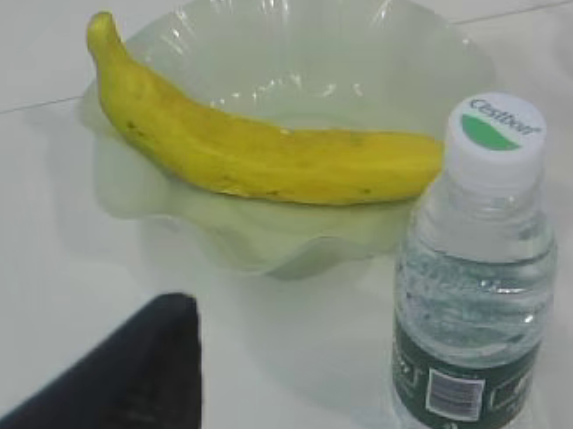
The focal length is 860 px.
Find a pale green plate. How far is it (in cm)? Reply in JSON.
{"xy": [326, 53], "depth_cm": 53.4}
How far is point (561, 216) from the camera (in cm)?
47.7
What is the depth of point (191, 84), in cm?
50.4
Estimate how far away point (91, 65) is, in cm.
55.6
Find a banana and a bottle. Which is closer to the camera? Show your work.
Banana: pixel (225, 153), depth ≈ 45.4 cm
Bottle: pixel (473, 268), depth ≈ 29.4 cm
Compare the depths: 29.4 < 45.4
Closer: bottle
